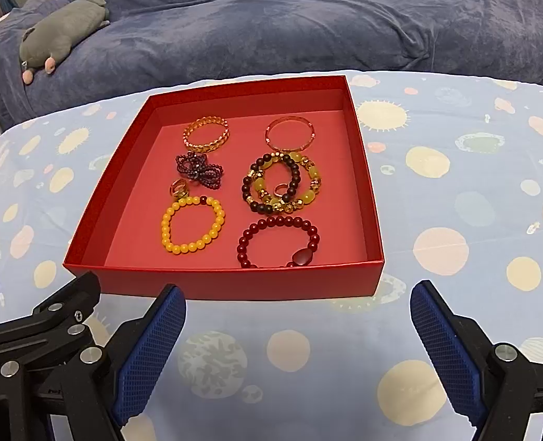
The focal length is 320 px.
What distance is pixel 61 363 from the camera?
0.09 m

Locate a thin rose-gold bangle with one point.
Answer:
(290,134)

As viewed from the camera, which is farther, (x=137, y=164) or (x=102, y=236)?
(x=137, y=164)

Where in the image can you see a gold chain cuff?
(206, 133)

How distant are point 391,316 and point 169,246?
0.622 feet

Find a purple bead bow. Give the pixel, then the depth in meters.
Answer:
[199,169], 0.320 meters

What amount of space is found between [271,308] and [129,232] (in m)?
0.16

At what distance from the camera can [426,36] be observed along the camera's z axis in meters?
0.70

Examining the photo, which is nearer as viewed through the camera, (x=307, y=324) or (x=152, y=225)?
(x=307, y=324)

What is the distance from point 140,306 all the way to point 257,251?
0.11 meters

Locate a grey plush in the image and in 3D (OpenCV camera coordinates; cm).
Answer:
[60,33], at (-78.2, -65.1, 83.3)

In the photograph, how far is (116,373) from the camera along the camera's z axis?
6.8 cm

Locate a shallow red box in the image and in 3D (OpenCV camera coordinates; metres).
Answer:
[365,176], at (0.072, -0.034, 0.240)

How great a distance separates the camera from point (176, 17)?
92.0 cm

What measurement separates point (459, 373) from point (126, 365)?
0.09 m

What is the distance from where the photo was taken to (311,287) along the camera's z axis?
21.3 centimetres

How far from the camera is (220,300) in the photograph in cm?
24.0

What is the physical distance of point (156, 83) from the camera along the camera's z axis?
848 mm

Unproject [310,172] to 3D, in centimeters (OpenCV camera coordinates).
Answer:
(3.7, -4.6, 30.3)

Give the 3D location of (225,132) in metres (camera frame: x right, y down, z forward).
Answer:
(-0.053, -0.098, 0.353)

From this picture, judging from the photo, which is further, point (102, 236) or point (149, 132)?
point (149, 132)

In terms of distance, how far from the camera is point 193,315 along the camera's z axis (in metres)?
0.24
